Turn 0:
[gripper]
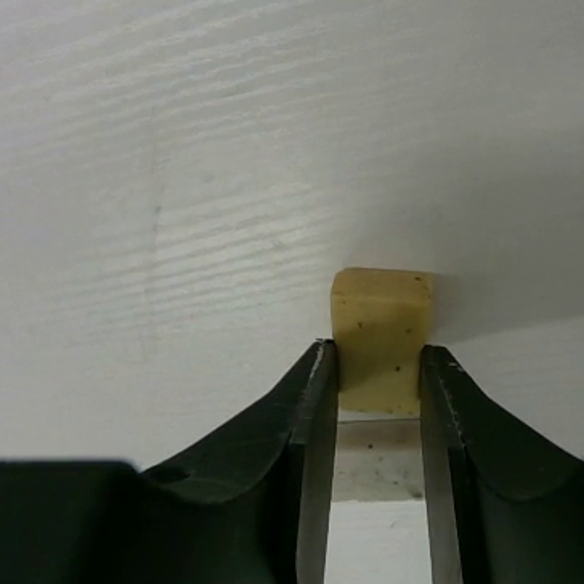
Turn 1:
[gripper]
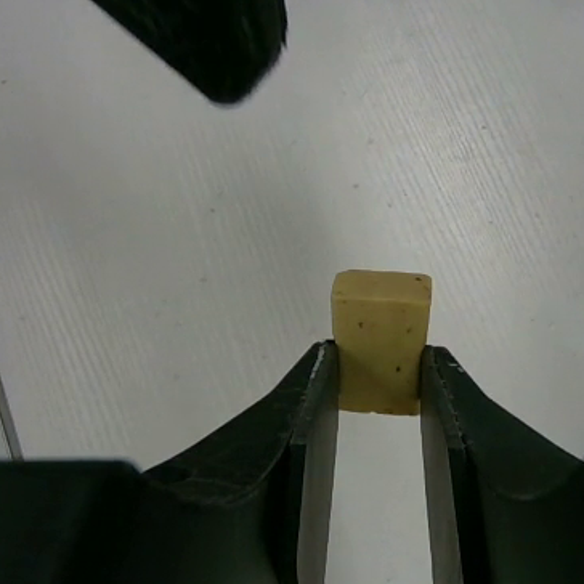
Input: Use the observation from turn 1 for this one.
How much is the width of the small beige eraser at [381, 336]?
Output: Best guess: 0.8 inches.
